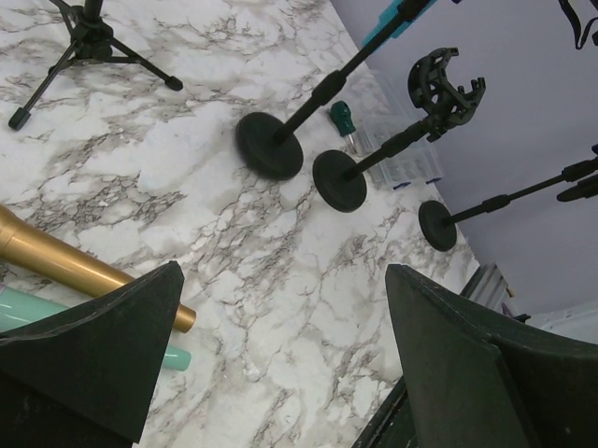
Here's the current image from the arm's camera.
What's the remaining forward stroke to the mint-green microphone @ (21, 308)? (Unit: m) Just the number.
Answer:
0.051
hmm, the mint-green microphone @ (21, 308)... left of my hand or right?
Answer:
left
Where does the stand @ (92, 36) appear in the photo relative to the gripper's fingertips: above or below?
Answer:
above
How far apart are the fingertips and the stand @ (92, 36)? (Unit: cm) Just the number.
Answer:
36.5
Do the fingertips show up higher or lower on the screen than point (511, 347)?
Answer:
higher
